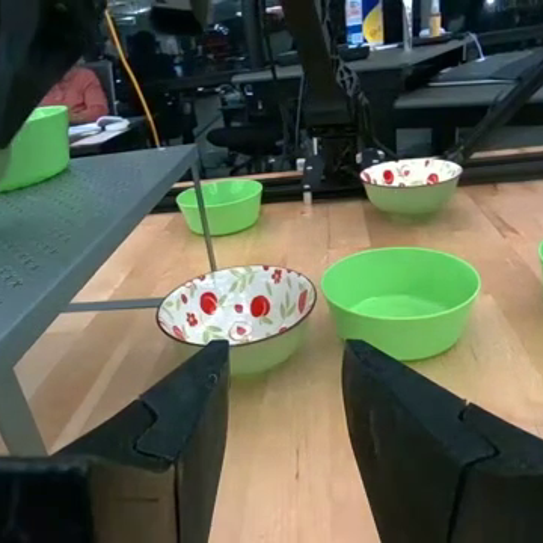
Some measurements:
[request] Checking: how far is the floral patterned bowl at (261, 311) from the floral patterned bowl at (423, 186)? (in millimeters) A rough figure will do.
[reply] approximately 270 millimeters
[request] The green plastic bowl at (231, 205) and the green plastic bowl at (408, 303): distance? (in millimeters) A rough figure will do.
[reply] approximately 286 millimeters
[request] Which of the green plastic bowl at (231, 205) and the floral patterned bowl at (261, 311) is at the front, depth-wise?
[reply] the floral patterned bowl
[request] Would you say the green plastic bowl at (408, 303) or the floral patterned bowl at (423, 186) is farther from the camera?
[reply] the floral patterned bowl
